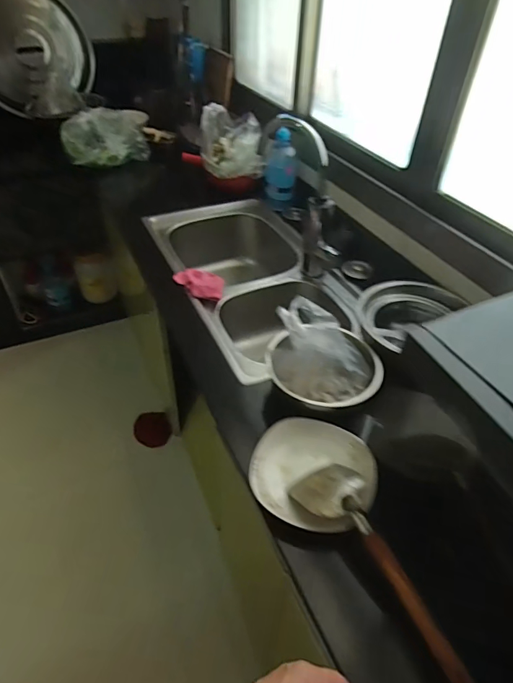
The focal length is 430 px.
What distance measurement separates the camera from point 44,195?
70.30 inches

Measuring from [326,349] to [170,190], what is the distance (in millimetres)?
1178

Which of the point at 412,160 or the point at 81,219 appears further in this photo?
the point at 81,219

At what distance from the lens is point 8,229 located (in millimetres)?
1749

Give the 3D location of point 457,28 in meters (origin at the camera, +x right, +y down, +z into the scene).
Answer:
(0.373, -0.582, 0.800)

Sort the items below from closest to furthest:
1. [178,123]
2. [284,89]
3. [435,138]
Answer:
1. [435,138]
2. [284,89]
3. [178,123]

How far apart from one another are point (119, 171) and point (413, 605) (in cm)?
158.4

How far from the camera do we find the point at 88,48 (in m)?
1.875

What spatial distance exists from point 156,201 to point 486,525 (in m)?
1.500

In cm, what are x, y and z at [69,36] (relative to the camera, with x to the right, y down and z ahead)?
(-79.0, -128.9, 181.7)

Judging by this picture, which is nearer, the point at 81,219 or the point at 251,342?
the point at 251,342

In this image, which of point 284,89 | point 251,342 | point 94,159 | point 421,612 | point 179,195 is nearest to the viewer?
point 421,612

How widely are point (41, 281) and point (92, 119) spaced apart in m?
0.748

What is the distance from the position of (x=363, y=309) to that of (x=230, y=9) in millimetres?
1239

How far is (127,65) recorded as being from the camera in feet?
6.096

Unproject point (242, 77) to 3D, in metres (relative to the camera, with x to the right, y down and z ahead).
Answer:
(-0.049, -0.936, 1.527)

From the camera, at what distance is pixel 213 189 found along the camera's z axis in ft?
5.598

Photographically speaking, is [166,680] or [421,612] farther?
[166,680]

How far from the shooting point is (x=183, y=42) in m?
1.506

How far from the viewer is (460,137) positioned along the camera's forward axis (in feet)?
2.909

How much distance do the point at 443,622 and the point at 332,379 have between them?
39.4 cm

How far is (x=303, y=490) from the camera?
2.173 feet

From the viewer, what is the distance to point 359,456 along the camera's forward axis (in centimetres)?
71.2
